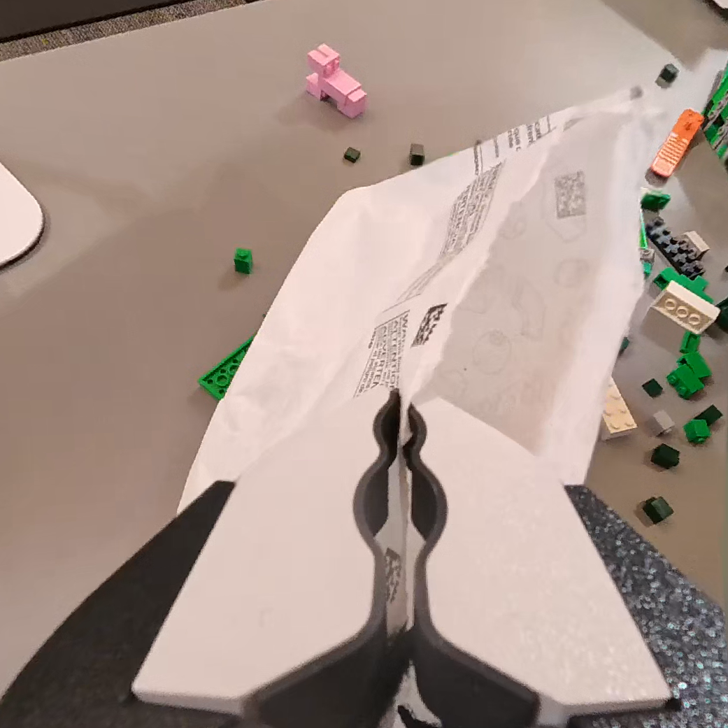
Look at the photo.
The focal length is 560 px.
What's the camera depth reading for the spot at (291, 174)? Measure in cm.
36.0 centimeters
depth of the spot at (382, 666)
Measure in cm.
19.1 centimeters
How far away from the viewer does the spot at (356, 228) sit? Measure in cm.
21.8 centimeters
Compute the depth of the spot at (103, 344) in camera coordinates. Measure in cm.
28.4 centimeters
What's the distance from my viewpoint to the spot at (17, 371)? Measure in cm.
27.1 centimeters
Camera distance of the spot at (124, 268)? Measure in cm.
30.9 centimeters
